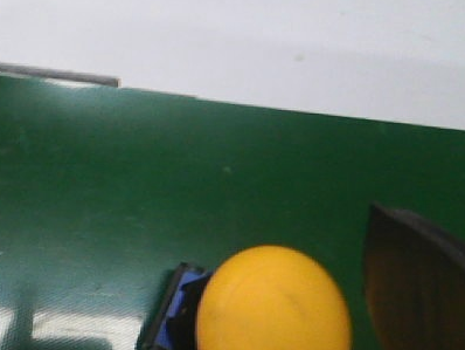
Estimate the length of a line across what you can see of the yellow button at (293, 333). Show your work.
Actual size ~ 3.7 cm
Endpoints: (195, 333), (351, 333)
Apparent size = 351 - 195 = 156 px
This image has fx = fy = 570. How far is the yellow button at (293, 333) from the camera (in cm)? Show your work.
Depth = focal length * actual size / apparent size = 570 * 3.7 / 156 = 13.5 cm
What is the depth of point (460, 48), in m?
0.34
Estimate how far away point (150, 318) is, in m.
0.20
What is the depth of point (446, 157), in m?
0.24
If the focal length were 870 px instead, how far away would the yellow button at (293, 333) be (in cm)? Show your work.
Depth = focal length * actual size / apparent size = 870 * 3.7 / 156 = 20.6 cm
